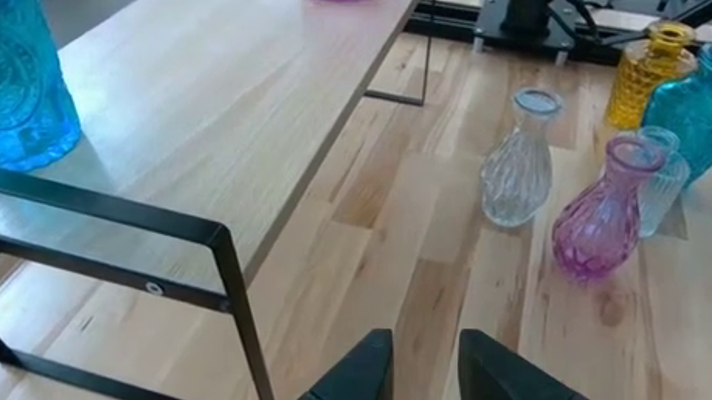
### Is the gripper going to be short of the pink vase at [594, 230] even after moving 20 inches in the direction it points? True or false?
False.

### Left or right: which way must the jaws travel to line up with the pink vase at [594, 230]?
Right.

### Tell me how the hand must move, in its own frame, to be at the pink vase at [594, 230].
Right 5.6 inches / down 1.8 inches / forward 10.1 inches.

